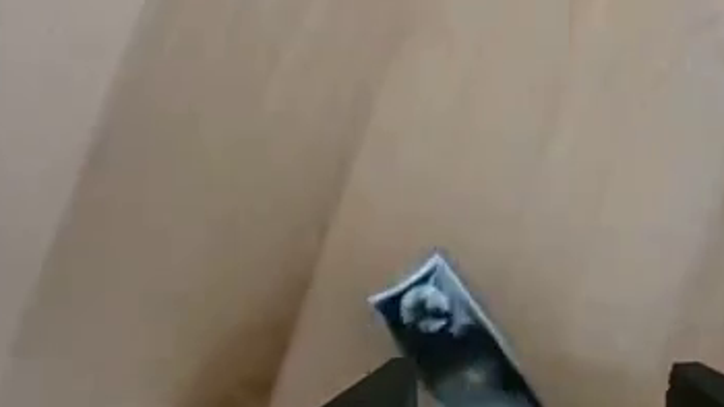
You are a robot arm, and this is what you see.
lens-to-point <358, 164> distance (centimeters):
12
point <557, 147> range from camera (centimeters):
12
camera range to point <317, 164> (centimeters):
12
